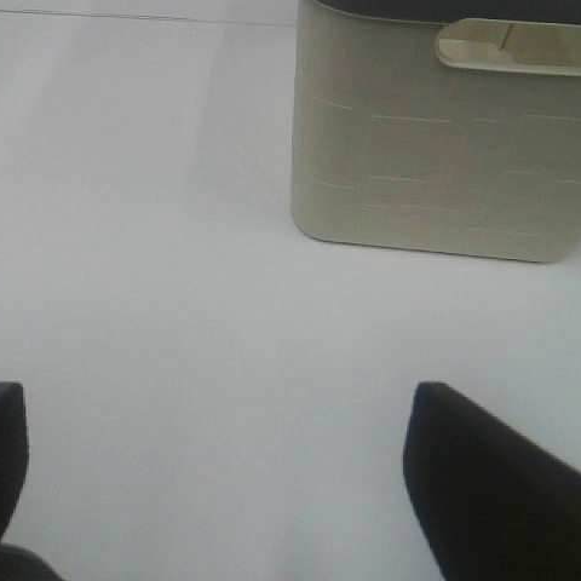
Ignoring left-right and up-down, how far ahead of the fingers along the gripper's pointing direction is the beige bin at (449, 118)?
=> About 25.4 centimeters.
Sideways adjustment for the beige bin at (449, 118)?
=> 13.9 centimeters right.
